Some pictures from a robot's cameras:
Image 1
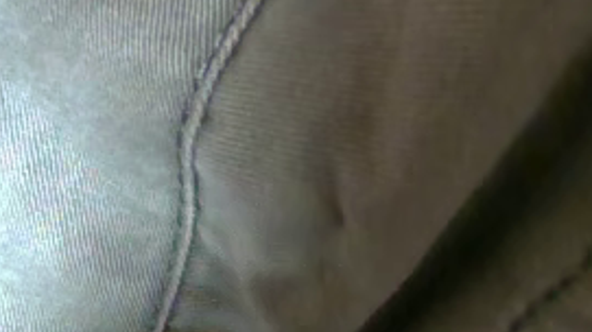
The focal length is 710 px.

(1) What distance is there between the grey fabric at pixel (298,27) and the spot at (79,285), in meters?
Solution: 0.048 m
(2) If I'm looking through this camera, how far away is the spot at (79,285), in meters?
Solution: 0.102 m
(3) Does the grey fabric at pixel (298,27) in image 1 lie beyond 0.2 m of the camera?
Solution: no
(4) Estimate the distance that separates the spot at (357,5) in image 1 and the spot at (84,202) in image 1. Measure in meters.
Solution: 0.045 m
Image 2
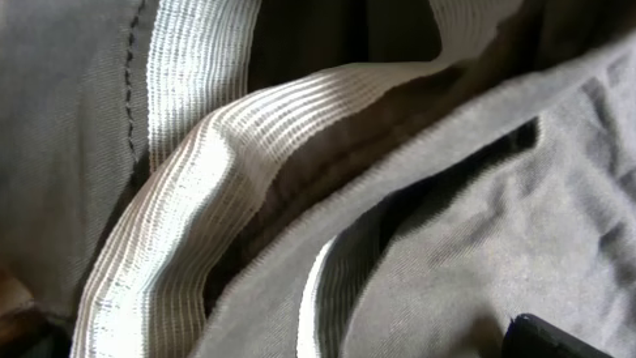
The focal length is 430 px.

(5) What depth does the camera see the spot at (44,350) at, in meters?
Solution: 0.074 m
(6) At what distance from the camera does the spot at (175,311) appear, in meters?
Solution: 0.084 m
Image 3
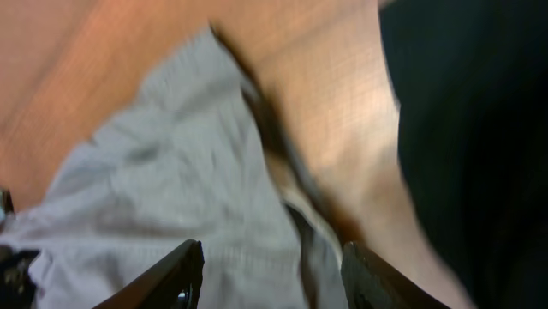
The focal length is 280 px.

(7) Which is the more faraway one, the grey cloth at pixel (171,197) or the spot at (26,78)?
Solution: the spot at (26,78)
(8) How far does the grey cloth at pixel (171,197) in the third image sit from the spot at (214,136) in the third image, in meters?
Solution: 0.070 m
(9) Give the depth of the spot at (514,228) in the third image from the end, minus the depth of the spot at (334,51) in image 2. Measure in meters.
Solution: -0.028 m
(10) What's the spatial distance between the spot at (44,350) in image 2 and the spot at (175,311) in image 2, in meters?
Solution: 0.023 m
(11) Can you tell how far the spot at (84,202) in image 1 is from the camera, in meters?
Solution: 0.097 m
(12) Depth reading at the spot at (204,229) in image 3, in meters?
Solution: 0.224 m
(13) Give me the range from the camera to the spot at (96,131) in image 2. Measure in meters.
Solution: 0.091 m
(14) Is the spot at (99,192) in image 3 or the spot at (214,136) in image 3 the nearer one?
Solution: the spot at (214,136) in image 3
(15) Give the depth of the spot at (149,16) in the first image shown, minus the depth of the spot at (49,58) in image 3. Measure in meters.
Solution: -0.271 m
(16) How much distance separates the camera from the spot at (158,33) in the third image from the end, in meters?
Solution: 0.087 m
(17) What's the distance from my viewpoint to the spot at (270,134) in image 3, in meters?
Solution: 0.198 m
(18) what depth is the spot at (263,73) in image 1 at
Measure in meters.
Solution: 0.087 m
